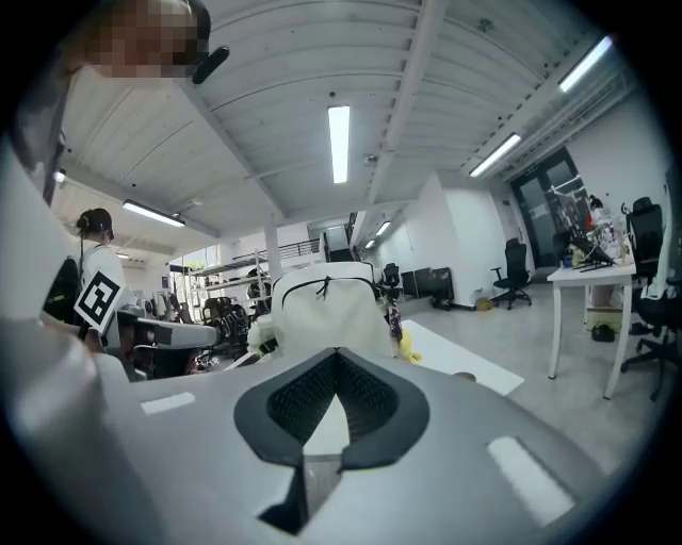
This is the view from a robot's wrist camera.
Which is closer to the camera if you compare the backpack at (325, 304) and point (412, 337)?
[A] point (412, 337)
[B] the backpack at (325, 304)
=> [B] the backpack at (325, 304)
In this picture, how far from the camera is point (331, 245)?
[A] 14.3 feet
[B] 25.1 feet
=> [B] 25.1 feet
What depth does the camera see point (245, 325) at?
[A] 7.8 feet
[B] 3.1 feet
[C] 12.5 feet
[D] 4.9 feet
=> [A] 7.8 feet
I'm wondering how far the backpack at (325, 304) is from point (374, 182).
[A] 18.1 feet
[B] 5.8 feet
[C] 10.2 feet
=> [C] 10.2 feet
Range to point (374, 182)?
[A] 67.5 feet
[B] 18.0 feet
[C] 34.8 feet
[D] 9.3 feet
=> [D] 9.3 feet
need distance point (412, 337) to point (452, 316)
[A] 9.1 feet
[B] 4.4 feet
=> [A] 9.1 feet
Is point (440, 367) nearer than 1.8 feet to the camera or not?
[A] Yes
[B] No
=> [A] Yes
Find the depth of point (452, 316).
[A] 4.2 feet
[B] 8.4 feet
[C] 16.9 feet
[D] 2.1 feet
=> [B] 8.4 feet
